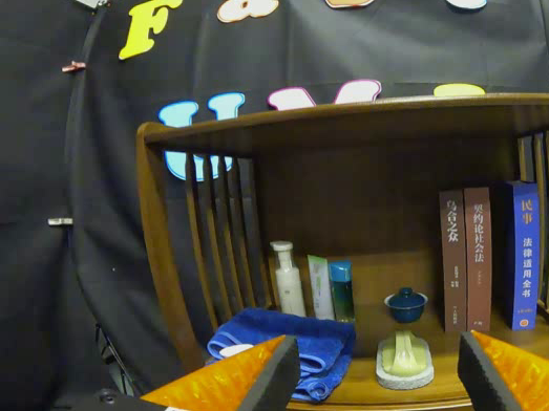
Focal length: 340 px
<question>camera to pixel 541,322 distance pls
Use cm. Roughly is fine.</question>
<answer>I'd estimate 39 cm.</answer>
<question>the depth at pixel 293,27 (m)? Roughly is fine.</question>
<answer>It's 1.05 m away.</answer>
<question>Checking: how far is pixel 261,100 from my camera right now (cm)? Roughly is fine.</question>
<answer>I'd say 108 cm.</answer>
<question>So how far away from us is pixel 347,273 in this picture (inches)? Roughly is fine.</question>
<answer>It's about 22 in away.</answer>
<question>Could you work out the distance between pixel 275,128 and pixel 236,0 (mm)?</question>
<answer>roughly 1111 mm</answer>
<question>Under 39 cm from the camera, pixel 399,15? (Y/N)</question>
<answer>N.</answer>
